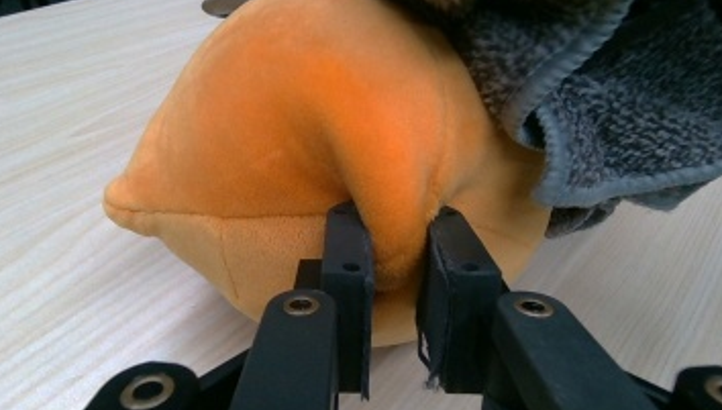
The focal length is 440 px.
What's the range from the camera to the orange plush toy at pixel (x=319, y=135)? Tell me briefly.
I'd say 0.089 m.
Work out how much farther the spot at (x=702, y=72) lies from the camera than the spot at (x=353, y=52) does. Tell me briefly.
It's 0.030 m farther away.
whats closer to the camera the grey fluffy cloth at pixel (x=612, y=94) or the spot at (x=486, y=298)
Tell me briefly.
Closer: the spot at (x=486, y=298)
the depth at the spot at (x=639, y=86)? Tell me briefly.
Estimated at 0.117 m.
How much distance separates the camera from the spot at (x=698, y=111)? Tell me briefly.
That's 0.119 m.
Find the distance between the spot at (x=423, y=107) and the camera. Tell me briefly.
0.091 m.
depth of the spot at (x=720, y=198)
Tell me briefly.
Approximately 0.256 m.
